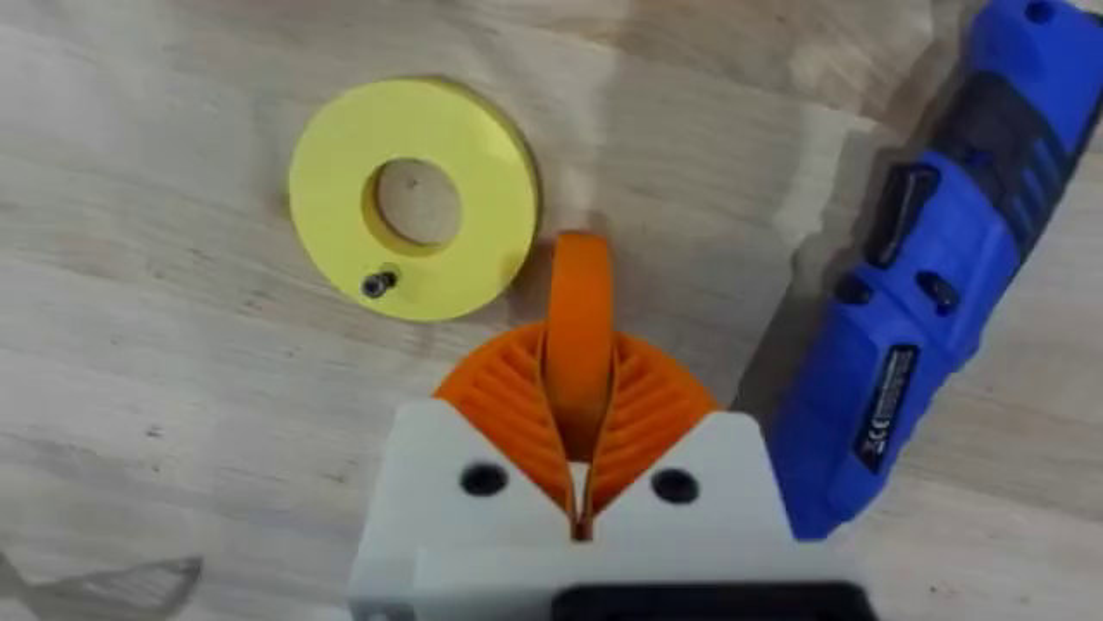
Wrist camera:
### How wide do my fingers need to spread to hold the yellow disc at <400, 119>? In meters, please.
Best guess: 0.088 meters.

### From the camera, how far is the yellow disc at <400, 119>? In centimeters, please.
That's 21.4 centimeters.

